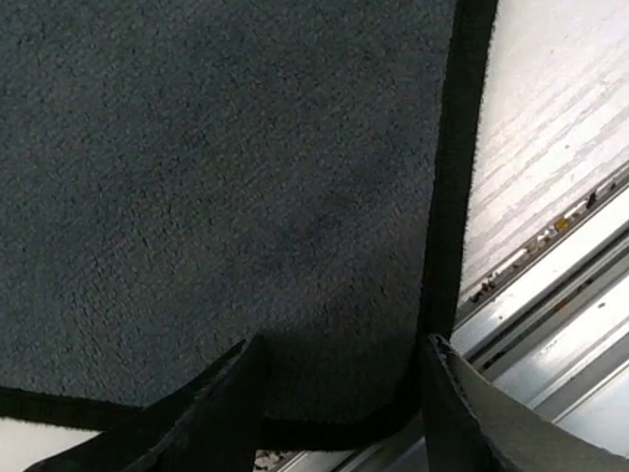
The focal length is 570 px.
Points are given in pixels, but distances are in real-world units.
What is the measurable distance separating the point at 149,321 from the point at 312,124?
0.218 ft

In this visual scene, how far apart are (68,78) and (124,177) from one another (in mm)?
28

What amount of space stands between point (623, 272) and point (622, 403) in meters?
0.036

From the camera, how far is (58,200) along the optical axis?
15.3 centimetres

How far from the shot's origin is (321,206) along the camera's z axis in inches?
5.78

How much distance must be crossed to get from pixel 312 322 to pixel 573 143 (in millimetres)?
82

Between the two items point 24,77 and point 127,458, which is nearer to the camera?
point 127,458

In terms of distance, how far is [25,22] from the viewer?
150 millimetres

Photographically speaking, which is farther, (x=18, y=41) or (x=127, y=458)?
(x=18, y=41)

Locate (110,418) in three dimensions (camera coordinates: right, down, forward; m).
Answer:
(-0.054, 0.049, 0.157)

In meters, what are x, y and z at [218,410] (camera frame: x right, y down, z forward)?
(-0.016, 0.029, 0.097)

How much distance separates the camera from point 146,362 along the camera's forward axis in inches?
6.11

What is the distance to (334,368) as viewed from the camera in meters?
0.150

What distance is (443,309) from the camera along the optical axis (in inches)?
5.77

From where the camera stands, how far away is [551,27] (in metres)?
0.140

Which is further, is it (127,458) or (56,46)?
(56,46)

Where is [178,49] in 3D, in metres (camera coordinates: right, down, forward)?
(-0.033, -0.046, 0.147)

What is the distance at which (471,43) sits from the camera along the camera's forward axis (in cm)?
14.1

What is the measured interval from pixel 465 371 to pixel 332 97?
0.074 metres

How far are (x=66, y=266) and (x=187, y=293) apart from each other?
3.2 centimetres

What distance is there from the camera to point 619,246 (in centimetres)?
14.3
